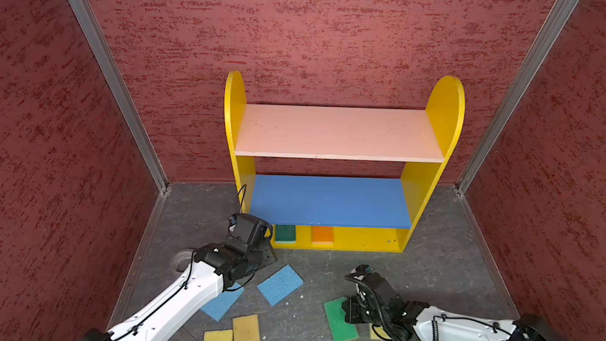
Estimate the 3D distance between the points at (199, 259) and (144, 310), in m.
0.125
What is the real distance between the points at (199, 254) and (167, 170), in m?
0.776
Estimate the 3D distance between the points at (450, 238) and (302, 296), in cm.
55.8
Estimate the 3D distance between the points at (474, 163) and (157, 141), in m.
1.168
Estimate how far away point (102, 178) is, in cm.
89.1
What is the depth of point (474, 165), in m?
1.179
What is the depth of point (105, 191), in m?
0.916
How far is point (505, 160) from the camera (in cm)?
103.3
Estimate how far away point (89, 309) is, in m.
0.844
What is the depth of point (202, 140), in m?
1.117
